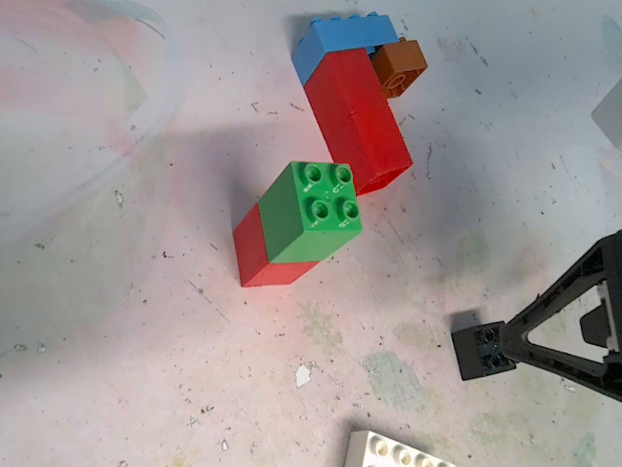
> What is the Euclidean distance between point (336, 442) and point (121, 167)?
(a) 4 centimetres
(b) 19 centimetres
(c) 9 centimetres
(b) 19 centimetres
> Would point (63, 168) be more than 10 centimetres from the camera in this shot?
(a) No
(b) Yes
(b) Yes
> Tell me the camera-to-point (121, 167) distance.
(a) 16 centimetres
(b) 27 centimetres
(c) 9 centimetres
(b) 27 centimetres
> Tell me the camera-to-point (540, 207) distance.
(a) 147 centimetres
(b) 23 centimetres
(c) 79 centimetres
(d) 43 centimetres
(d) 43 centimetres
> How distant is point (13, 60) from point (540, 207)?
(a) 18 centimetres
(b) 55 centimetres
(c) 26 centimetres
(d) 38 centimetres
(d) 38 centimetres
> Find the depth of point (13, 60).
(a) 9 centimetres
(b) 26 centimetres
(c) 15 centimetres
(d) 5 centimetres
(b) 26 centimetres
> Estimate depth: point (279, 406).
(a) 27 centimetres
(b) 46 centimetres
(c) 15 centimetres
(a) 27 centimetres
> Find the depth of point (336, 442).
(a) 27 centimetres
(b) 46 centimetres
(a) 27 centimetres
